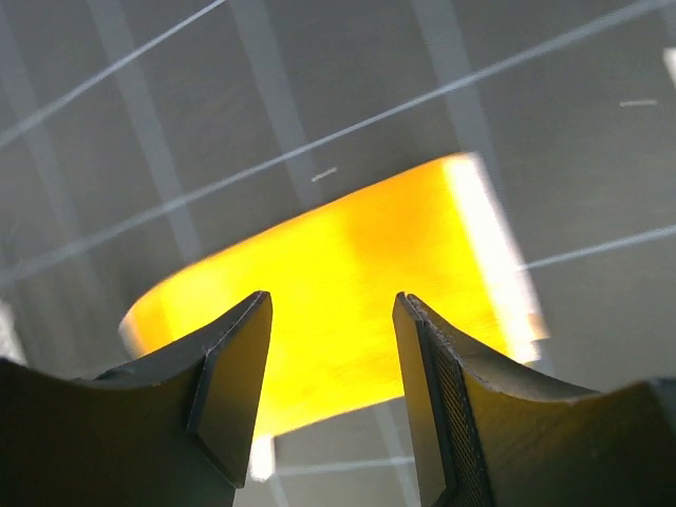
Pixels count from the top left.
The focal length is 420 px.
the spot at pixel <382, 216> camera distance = 23.9 centimeters
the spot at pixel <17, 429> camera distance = 3.8 centimeters
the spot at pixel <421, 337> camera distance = 10.7 centimeters
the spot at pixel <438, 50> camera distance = 22.6 centimeters
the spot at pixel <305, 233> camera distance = 25.4 centimeters
